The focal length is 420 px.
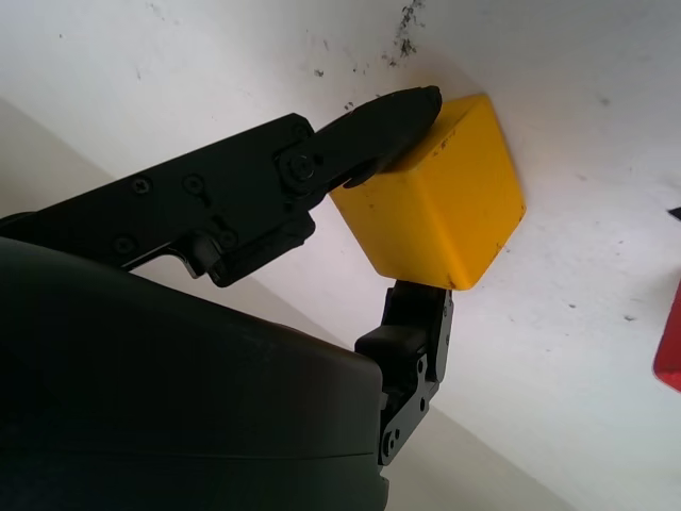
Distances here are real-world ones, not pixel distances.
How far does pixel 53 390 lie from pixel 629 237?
0.558 feet

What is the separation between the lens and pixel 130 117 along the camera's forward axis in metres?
0.371

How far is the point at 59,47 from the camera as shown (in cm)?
33.7

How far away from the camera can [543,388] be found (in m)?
0.329

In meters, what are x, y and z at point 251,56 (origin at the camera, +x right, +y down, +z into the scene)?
(-0.045, -0.092, 0.192)

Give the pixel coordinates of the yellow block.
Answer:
(442, 213)

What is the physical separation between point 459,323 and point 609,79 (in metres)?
0.234

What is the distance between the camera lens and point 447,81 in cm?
13.9

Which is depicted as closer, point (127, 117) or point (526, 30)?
point (526, 30)

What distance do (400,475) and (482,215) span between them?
3.531ft

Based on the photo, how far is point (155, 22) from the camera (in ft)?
0.714

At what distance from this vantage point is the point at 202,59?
218 mm

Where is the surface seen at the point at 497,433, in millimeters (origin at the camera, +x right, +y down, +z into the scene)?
(215, 256, 602)

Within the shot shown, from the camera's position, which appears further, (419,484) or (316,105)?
(419,484)

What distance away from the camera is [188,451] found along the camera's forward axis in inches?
2.31

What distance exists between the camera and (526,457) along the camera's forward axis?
62.5 centimetres

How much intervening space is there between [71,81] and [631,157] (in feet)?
1.493

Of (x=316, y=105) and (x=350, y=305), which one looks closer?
(x=316, y=105)
